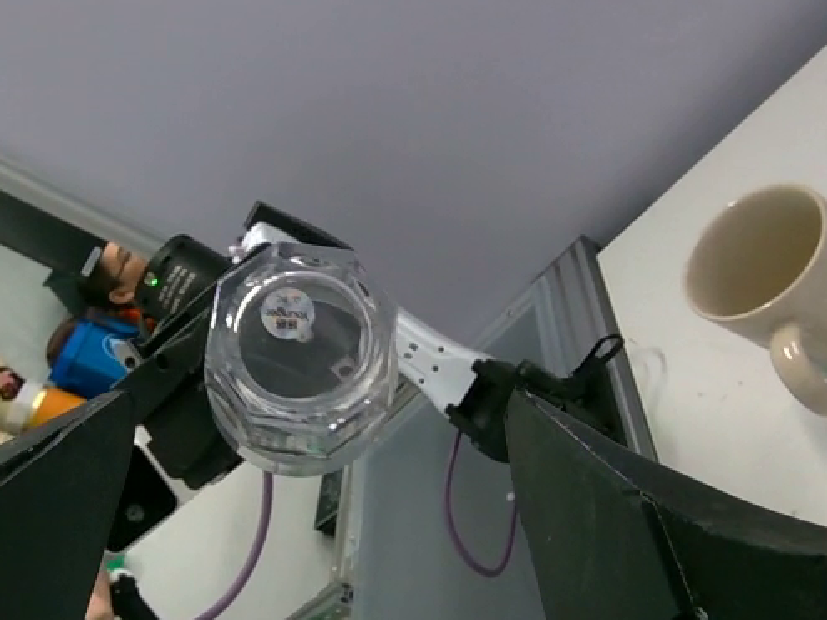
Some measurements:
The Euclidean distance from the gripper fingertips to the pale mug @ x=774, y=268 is forty-one centimetres.
